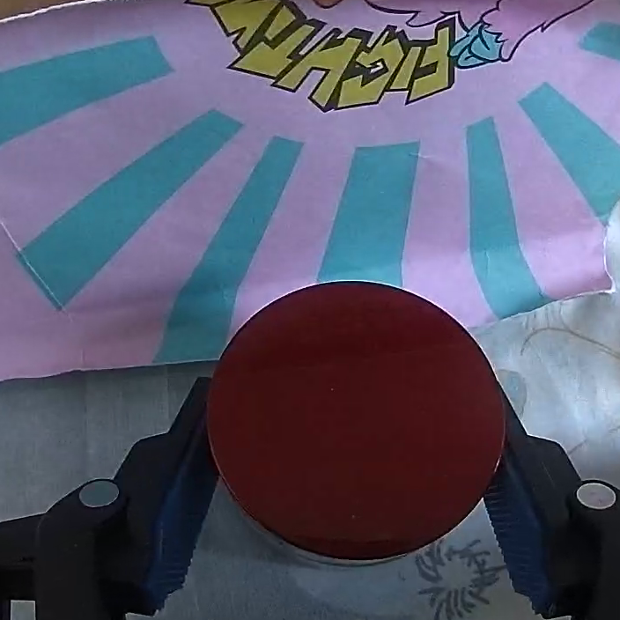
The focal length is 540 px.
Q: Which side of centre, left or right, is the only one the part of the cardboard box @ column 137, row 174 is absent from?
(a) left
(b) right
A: b
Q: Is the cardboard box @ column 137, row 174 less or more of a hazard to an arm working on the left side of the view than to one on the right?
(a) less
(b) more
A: b
